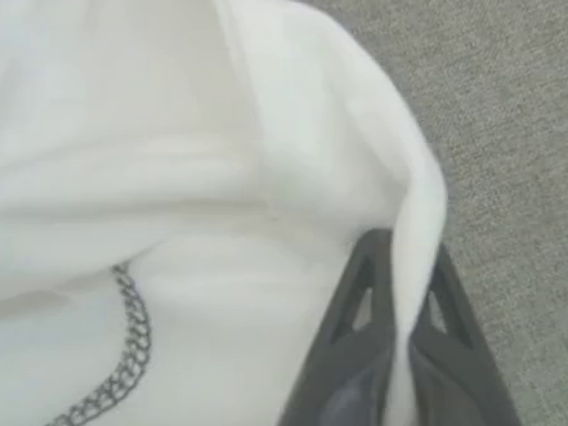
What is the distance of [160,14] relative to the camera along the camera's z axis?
5.57 inches

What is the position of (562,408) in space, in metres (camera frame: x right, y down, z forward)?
(0.054, 0.039, 0.119)

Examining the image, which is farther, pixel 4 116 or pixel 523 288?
pixel 4 116

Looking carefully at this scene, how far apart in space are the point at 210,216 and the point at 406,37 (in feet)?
0.19

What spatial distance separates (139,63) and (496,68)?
0.08 metres

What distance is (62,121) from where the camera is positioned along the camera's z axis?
14.4cm

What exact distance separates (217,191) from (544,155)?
0.07 metres

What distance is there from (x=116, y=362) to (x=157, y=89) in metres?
0.06

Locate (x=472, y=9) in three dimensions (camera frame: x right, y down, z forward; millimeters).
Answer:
(43, -47, 140)

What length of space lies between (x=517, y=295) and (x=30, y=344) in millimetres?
101

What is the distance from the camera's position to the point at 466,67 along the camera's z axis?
0.14m

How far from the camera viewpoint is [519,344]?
0.12 metres

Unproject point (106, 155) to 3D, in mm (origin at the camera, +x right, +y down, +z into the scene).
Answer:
(-37, -12, 141)

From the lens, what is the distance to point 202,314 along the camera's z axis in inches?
5.33

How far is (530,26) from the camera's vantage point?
0.450ft

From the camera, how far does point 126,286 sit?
0.14 metres

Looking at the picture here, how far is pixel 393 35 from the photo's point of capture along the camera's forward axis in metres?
0.14

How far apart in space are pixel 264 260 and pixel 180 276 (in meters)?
0.02

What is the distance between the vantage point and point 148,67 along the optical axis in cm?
14.2
